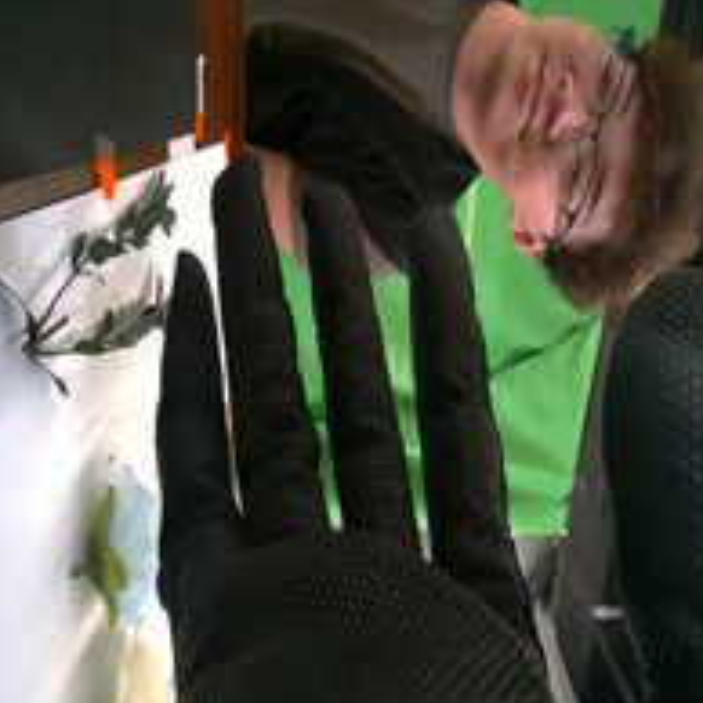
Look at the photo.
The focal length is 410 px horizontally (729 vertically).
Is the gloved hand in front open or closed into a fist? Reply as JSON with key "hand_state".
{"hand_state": "open"}
Along the viewing direction, how far away is pixel x=541, y=393?
Maybe 1.492m.
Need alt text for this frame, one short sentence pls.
A black-gloved hand reaches out near artificial-looking plant pieces on a white surface, with a person in glasses in the background.
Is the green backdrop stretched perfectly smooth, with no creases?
No, it has visible creases.
How much more distant than pixel x=161, y=135 is pixel x=577, y=382?
Something like 1.215m.
